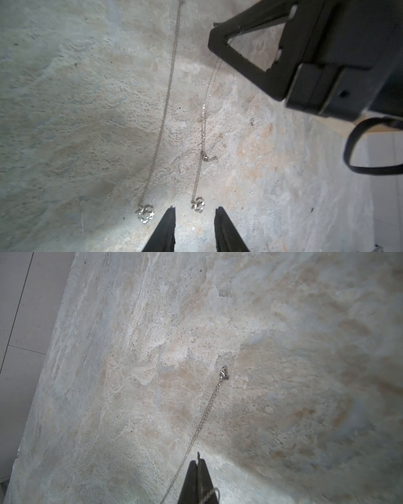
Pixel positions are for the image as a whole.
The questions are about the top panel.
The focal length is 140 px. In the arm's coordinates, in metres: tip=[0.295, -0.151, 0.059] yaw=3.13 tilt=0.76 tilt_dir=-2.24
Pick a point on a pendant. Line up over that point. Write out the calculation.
Pendant: pixel (197, 204)
Going straight down, the gripper lands at: (169, 192)
Offset right in the picture: about 0.032 m
Offset up in the picture: about -0.015 m
Picture right, in the arm's axes = (cos(yaw), sin(yaw)) = (cos(3.13), sin(3.13)) = (-1.000, 0.012)
Picture up, in the arm's axes = (-sin(yaw), cos(yaw)) = (-0.012, -1.000)
Move = offset right * picture right + offset up * picture up = 0.032 * (-1.000, 0.012) + (-0.015) * (-0.012, -1.000) = (-0.032, 0.015) m
Goal = tip + move = (0.295, -0.151) + (-0.032, 0.015) = (0.263, -0.136) m
Length of the move = sqrt((-0.032)^2 + 0.015^2) = 0.035 m
Already lined up (within 0.02 m)? 0.035 >= 0.02, so no
